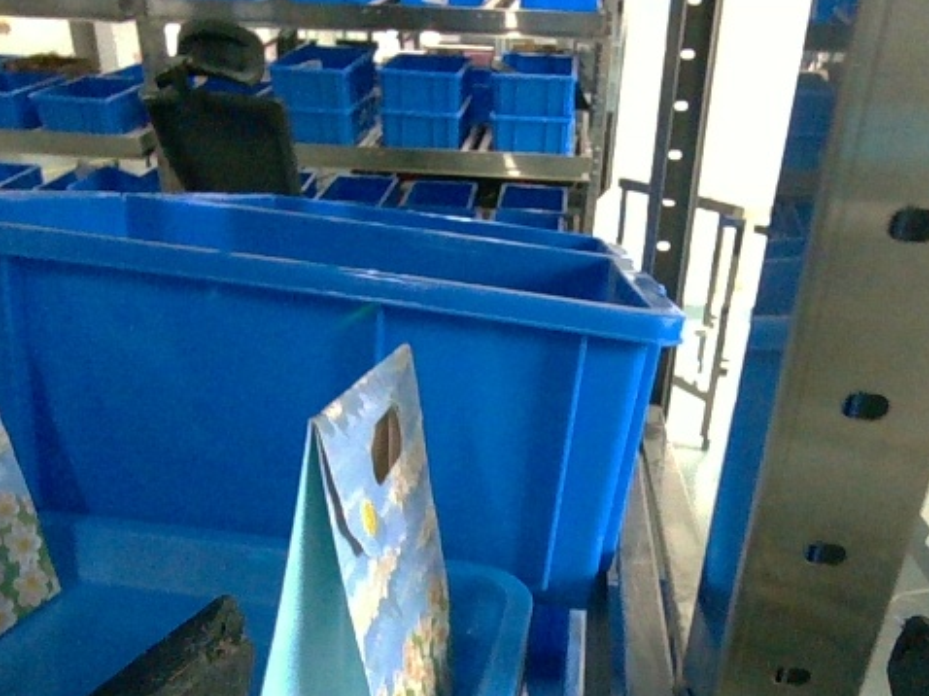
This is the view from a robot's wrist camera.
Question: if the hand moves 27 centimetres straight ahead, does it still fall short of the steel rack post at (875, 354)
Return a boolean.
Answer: False

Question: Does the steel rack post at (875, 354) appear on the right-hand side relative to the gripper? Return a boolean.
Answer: True

